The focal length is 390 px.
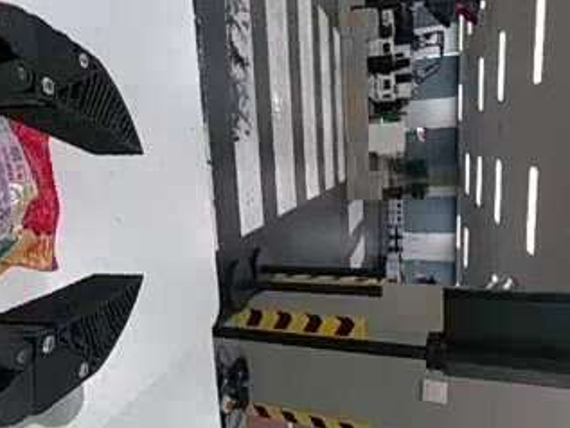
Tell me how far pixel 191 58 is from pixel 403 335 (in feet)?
6.726

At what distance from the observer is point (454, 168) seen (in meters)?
14.164

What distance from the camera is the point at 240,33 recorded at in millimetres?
2537

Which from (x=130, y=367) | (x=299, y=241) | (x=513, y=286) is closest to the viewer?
(x=130, y=367)

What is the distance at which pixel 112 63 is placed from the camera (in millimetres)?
422

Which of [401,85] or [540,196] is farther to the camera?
[401,85]

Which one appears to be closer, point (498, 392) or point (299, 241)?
point (498, 392)

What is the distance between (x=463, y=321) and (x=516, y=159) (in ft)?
20.219

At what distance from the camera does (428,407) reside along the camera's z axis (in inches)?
85.84

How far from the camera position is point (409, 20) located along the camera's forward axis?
9.078 metres

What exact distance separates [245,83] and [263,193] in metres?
0.802

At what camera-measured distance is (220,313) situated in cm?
228.0

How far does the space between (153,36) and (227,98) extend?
194.6cm

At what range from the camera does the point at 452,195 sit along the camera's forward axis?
14.322m

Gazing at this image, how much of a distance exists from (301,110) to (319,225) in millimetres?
1424

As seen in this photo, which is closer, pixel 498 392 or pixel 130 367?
pixel 130 367

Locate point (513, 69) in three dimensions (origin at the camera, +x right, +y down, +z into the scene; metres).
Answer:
(3.849, -2.452, 6.730)

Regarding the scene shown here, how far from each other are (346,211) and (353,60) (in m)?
2.668

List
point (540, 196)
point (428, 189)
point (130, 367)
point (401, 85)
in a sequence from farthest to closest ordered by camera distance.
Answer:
point (428, 189) > point (401, 85) > point (540, 196) > point (130, 367)

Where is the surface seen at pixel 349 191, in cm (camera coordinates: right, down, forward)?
(107.5, -37.9, 663.0)

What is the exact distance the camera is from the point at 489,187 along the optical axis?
8773mm

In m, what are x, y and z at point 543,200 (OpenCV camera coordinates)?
(3.380, -0.178, 5.240)

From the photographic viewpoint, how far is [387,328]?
2.275 m
